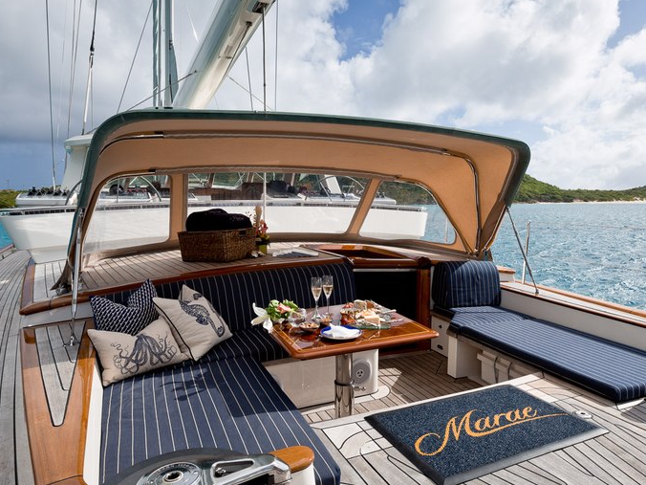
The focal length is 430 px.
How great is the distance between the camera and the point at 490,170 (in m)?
3.94

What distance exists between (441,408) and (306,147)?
98.7 inches

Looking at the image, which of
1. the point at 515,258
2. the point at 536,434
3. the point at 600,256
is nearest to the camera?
the point at 536,434

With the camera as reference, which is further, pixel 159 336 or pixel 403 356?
pixel 403 356

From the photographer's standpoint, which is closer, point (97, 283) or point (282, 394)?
point (282, 394)

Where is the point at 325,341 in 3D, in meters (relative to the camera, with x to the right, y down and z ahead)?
(0.02, 0.54, 2.34)

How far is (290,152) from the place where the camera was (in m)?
4.10

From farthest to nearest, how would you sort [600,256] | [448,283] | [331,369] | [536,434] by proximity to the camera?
[600,256], [448,283], [331,369], [536,434]

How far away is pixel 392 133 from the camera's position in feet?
10.6

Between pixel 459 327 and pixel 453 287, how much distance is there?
610 millimetres

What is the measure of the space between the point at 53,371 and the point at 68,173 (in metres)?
11.5

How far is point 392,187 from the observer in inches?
208

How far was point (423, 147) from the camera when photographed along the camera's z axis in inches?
151

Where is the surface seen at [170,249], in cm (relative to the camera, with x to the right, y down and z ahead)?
(-179, 8, 524)

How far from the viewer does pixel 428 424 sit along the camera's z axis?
2145mm

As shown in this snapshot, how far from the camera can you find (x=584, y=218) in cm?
3883

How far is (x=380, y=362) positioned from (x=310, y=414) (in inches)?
42.2

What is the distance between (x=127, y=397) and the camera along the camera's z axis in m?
2.29

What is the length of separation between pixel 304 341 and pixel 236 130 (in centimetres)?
166

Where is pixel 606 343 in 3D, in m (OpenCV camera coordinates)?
(2.10, 0.75, 3.09)

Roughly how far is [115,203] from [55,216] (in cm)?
340

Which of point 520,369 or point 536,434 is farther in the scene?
point 520,369

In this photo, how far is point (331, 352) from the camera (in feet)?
7.21
